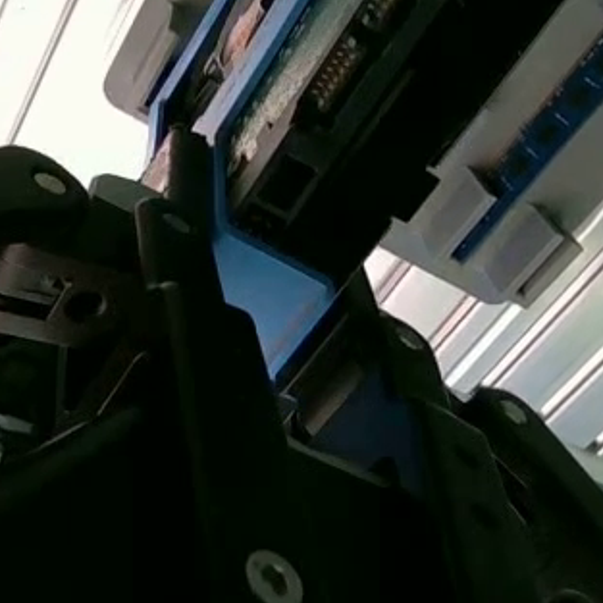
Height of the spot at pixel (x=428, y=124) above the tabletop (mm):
182
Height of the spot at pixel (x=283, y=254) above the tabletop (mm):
183
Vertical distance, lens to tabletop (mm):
299
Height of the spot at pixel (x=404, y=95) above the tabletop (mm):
181
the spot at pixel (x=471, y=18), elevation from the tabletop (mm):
181
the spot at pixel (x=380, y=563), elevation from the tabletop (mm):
244
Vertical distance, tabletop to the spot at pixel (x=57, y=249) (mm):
206
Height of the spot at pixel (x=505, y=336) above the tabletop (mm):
0
